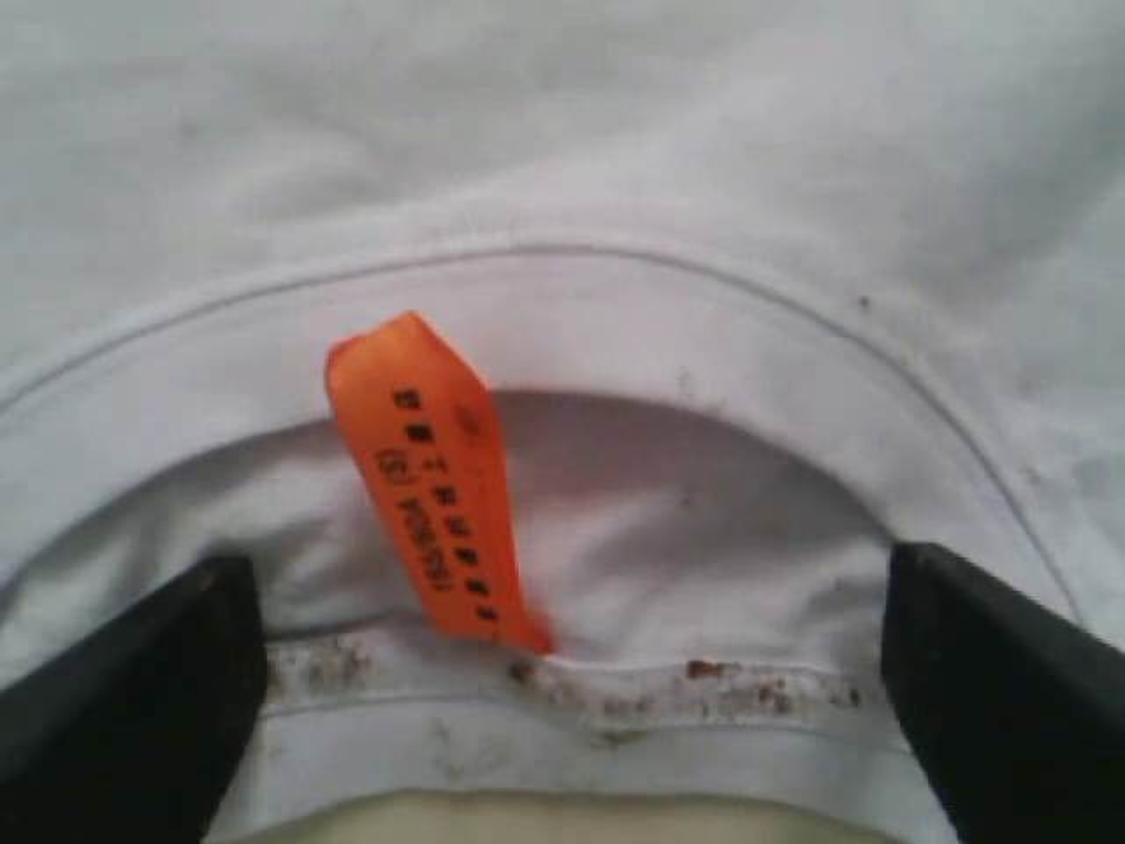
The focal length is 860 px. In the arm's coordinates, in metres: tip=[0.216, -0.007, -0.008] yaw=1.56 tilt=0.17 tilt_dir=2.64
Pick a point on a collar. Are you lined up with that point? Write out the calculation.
Collar: pixel (580, 317)
Spot straight below the gripper: (571, 613)
Error right in the picture ≈ 0.001 m
Error up in the picture ≈ 0.041 m
Picture right, in the arm's axes = (cos(yaw), sin(yaw)) = (cos(1.56), sin(1.56)) = (0.011, 1.000)
Picture up, in the arm's axes = (-sin(yaw), cos(yaw)) = (-1.000, 0.011)
Move = error right × picture right + error up × picture up = 0.001 × (0.011, 1.000) + 0.041 × (-1.000, 0.011) = (-0.041, 0.001) m
Goal = tip + move = (0.216, -0.007) + (-0.041, 0.001) = (0.175, -0.006) m
Distance to move = √((-0.041)² + 0.001²) = 0.041 m
Lined up (within 0.02 m)? 0.041 ≥ 0.02, so no
